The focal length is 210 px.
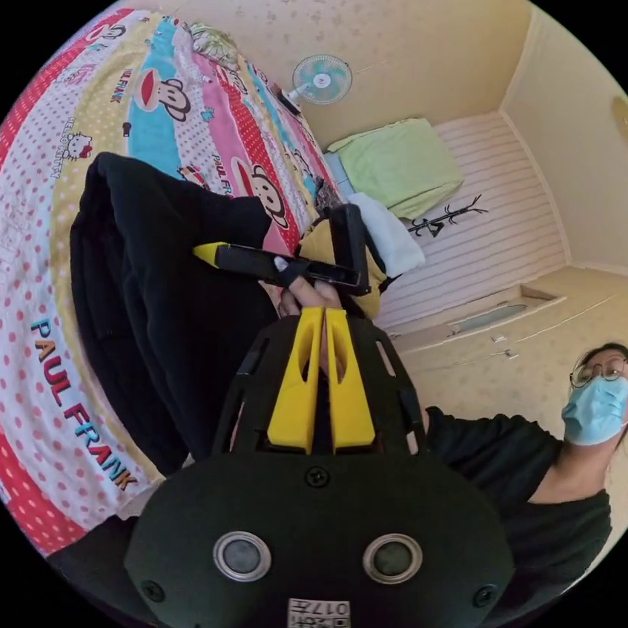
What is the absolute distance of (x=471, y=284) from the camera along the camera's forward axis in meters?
2.103

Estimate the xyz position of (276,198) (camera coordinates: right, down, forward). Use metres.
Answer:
(-0.115, -0.346, 0.570)

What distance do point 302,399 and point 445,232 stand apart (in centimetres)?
268.9

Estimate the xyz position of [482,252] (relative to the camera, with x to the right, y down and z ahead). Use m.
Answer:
(1.978, -0.738, 1.916)

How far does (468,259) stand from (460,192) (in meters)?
0.809

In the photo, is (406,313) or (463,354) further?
(406,313)

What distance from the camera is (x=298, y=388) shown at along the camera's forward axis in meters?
0.077

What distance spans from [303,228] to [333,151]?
1963 millimetres

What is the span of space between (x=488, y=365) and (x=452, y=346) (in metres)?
0.546

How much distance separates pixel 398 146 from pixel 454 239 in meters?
1.237

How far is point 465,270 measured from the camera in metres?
2.080

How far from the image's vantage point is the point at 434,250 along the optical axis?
218.4 centimetres

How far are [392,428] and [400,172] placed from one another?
8.070 ft

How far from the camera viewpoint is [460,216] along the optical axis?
6.226 feet

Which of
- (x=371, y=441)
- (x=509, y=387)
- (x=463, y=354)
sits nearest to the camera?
(x=371, y=441)

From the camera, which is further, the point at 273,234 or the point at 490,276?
the point at 490,276

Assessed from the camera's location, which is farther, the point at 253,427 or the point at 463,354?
the point at 463,354

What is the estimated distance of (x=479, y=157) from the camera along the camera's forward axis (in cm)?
152.9

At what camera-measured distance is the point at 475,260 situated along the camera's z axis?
1.990 meters

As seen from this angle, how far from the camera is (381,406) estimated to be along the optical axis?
69mm

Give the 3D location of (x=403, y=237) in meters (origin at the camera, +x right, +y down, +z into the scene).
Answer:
(0.392, -0.338, 0.834)

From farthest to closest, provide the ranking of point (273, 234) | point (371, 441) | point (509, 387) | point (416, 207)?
point (416, 207) → point (509, 387) → point (273, 234) → point (371, 441)

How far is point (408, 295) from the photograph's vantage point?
2519 millimetres
